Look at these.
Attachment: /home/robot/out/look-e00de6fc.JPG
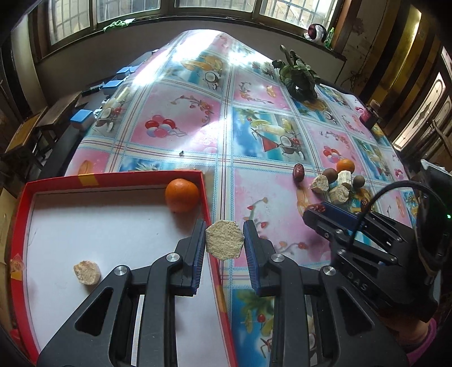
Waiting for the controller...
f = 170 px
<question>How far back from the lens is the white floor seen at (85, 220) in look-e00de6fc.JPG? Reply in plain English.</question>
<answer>Estimated at 5.9 inches.</answer>
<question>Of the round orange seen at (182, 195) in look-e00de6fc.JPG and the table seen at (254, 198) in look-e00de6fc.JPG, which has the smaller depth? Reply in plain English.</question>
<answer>The round orange, it seems.</answer>
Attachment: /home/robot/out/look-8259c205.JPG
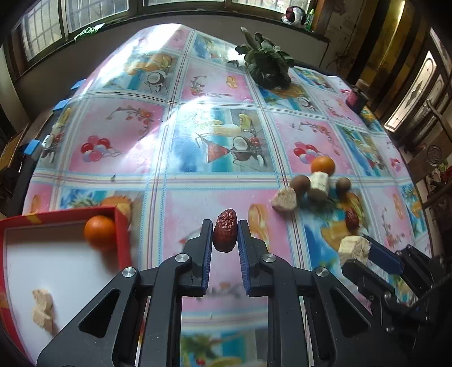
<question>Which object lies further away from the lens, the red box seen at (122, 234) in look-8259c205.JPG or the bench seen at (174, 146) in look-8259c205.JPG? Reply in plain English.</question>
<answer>The bench is deeper.</answer>
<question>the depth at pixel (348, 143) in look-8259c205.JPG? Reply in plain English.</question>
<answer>Roughly 10.4 inches from the viewpoint.</answer>
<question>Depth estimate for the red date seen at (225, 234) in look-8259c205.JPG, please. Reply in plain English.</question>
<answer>Around 4.4 inches.</answer>
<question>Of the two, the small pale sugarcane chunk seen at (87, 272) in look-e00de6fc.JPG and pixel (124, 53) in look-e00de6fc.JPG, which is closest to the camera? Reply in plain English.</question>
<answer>Closer: the small pale sugarcane chunk seen at (87, 272) in look-e00de6fc.JPG</answer>
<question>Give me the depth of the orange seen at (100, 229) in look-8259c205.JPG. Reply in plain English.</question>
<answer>Depth: 4.6 inches.</answer>
